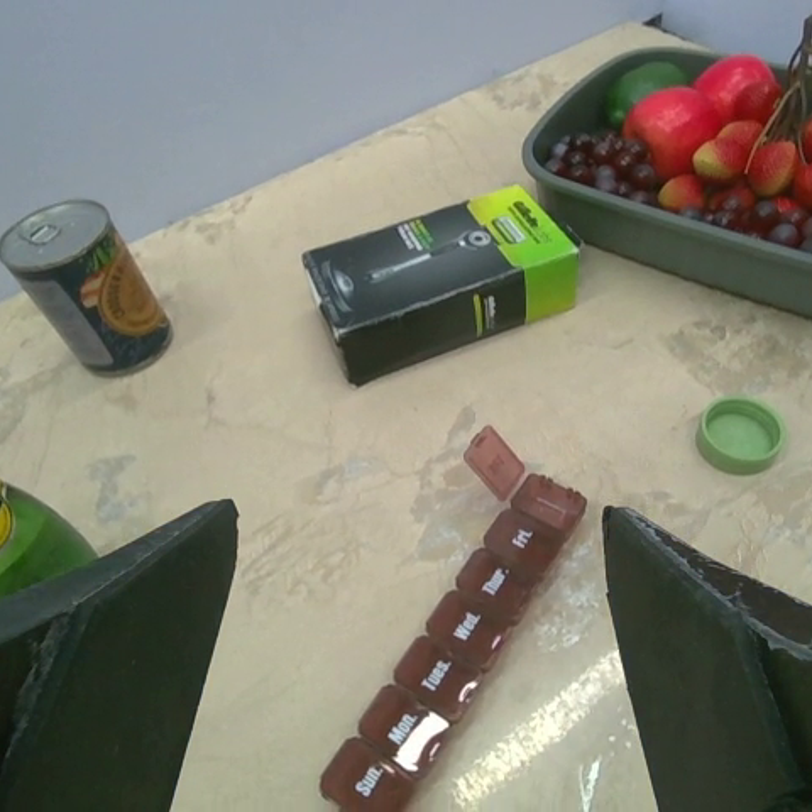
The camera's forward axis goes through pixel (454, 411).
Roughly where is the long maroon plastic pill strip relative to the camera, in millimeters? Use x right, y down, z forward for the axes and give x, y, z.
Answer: (-37, 164, 296)
